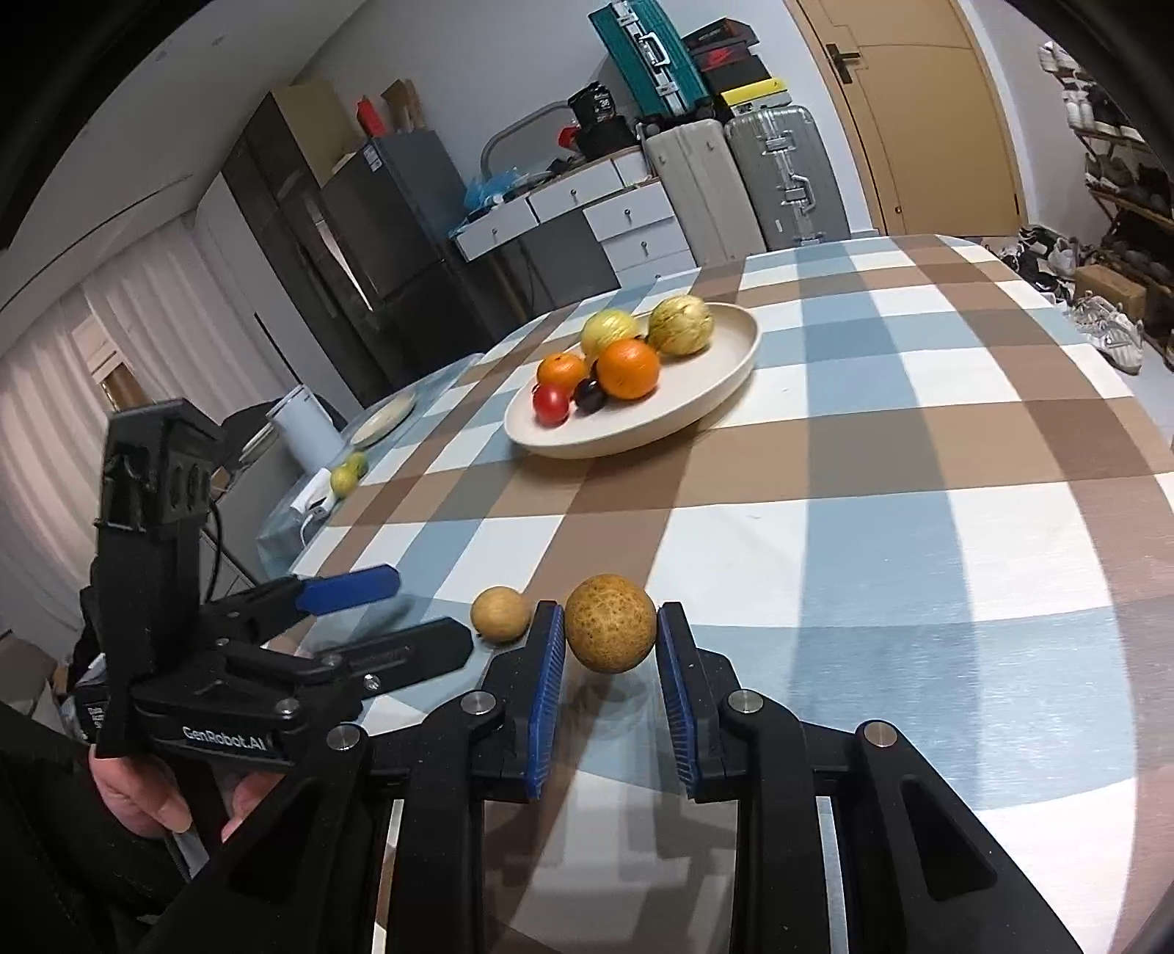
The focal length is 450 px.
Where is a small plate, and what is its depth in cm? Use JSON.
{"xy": [397, 409], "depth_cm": 97.4}
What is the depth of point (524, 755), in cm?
6.8
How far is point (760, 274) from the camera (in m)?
0.44
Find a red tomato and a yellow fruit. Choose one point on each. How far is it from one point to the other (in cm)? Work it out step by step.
Red tomato: pixel (552, 402), depth ≈ 32.7 cm
Yellow fruit: pixel (609, 610), depth ≈ 11.7 cm
Offset across the image ≈ 11.3 cm
Depth offset = 32.7 - 11.7 = 21.0 cm
Total distance = sqrt(offset across the image^2 + depth offset^2) = sqrt(11.3^2 + 21.0^2) = 23.8 cm
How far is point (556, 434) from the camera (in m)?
0.32
